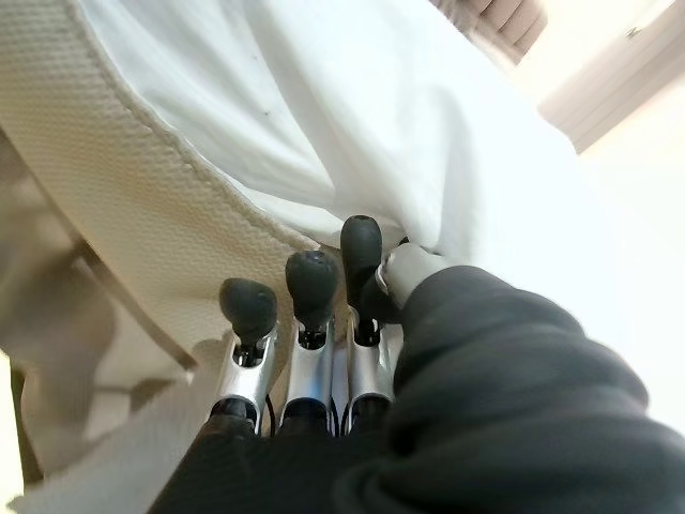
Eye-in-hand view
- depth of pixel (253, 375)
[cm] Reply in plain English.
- Approximately 10.2 cm.
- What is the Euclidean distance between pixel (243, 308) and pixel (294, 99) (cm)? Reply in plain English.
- About 8.0 cm.
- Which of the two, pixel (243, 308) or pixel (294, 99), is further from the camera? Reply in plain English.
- Farther: pixel (294, 99)
